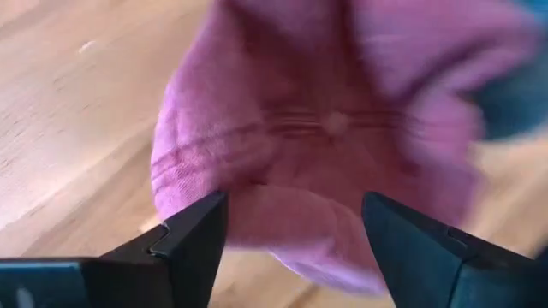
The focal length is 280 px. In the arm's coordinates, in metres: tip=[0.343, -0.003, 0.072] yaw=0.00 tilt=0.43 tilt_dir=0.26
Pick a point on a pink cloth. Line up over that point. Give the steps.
Pink cloth: pixel (318, 114)
Where the gripper would land: (282, 189)
Error right in the picture ~ 0.044 m
Error up in the picture ~ 0.029 m
Picture right, in the arm's axes = (cos(yaw), sin(yaw)) = (cos(0.00), sin(0.00)) = (1.000, 0.000)
Picture up, in the arm's axes = (-sin(yaw), cos(yaw)) = (0.000, 1.000)
Move = error right * picture right + error up * picture up = 0.044 * (1.000, 0.000) + 0.029 * (0.000, 1.000) = (0.044, 0.029) m
Goal = tip + move = (0.343, -0.003) + (0.044, 0.029) = (0.387, 0.026) m
Distance to move = sqrt(0.044**2 + 0.029**2) = 0.053 m
Lined up before the move (within 0.02 m)? 0.053 >= 0.02, so no
